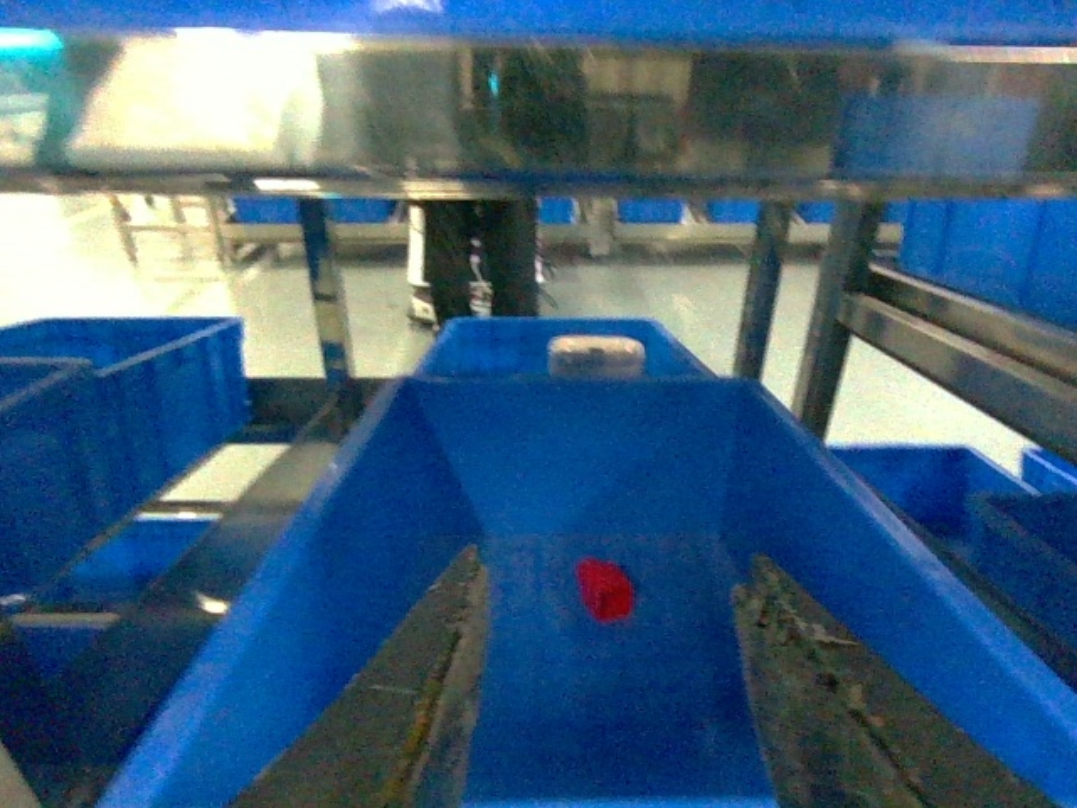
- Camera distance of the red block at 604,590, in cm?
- 57.4 cm, roughly.
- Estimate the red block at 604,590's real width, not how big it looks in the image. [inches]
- The red block at 604,590: about 1.9 in.
